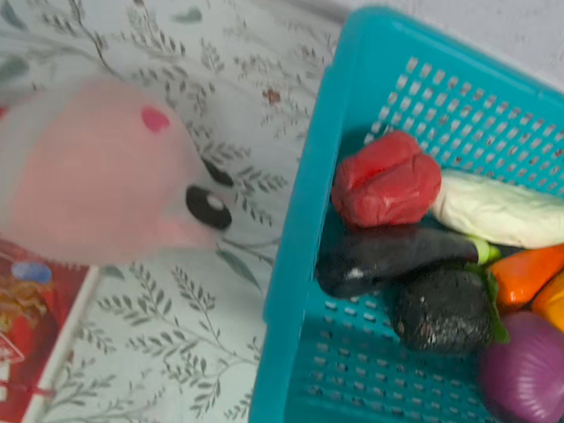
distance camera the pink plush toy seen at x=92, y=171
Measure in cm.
It's about 19.0 centimetres away.
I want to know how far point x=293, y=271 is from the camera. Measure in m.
Maybe 0.177 metres.
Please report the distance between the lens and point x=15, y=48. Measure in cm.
That's 30.9 centimetres.
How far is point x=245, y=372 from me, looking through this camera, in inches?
Close to 10.1 inches.
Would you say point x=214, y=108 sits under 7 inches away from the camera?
No
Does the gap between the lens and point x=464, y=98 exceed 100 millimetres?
Yes
